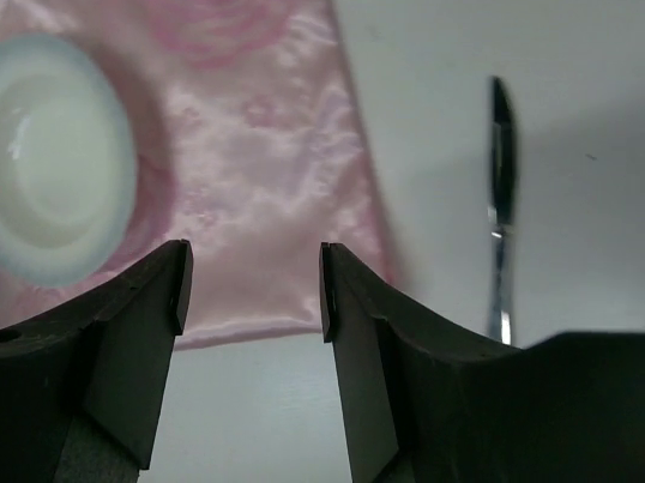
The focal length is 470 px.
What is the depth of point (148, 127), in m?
0.380
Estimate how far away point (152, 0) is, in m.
0.365
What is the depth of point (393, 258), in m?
0.320
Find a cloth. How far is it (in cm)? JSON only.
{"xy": [209, 30], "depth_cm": 35.0}
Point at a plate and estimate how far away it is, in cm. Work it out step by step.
Pixel: (43, 156)
Endpoints: (17, 38), (71, 283)
Size in pixels = √((71 - 17)² + (283 - 38)²) = 251 px
True size ≈ 20.5 cm
Distance = focal length · true size / size in pixels = 470 · 20.5 / 251 = 38.4 cm
